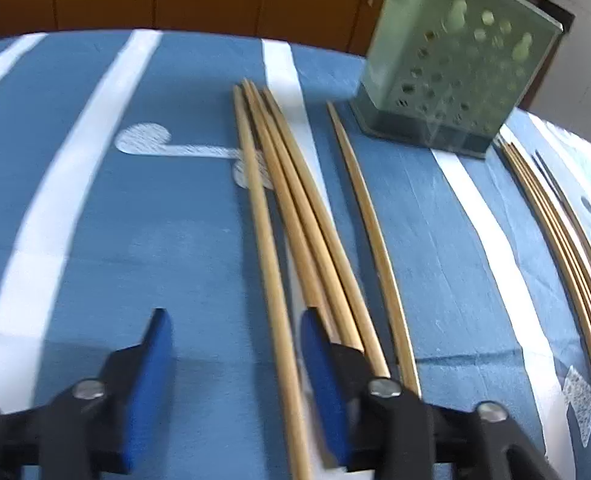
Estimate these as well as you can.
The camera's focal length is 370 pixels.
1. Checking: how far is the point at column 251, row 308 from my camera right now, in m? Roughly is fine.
about 0.16 meters
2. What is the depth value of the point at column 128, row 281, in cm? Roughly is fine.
about 15 centimeters
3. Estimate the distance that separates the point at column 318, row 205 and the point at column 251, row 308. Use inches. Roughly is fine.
about 3 inches
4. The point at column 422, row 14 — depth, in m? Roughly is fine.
about 0.20 meters
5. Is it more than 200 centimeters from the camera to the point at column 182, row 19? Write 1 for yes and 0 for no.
0
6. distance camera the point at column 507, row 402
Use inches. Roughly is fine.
about 6 inches
